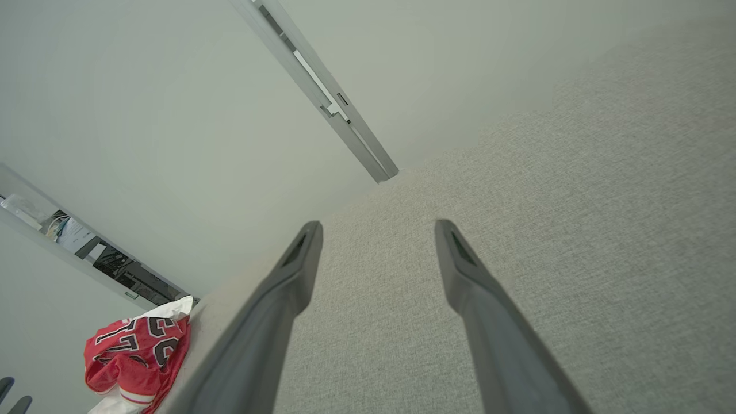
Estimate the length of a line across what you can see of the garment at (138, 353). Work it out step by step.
True size ≈ 13.4 cm
Edges: (95, 335), (177, 370)
Size in pixels = √((177 - 95)² + (370 - 335)²) = 89 px
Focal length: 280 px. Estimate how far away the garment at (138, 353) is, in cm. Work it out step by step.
Distance = focal length · true size / size in pixels = 280 · 13.4 / 89 = 42.2 cm
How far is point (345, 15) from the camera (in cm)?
60.4
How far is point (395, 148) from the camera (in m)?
0.768
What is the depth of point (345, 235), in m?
0.423
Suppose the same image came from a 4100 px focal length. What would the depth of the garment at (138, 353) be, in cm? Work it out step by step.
Distance = focal length · true size / size in pixels = 4100 · 13.4 / 89 = 617.3 cm
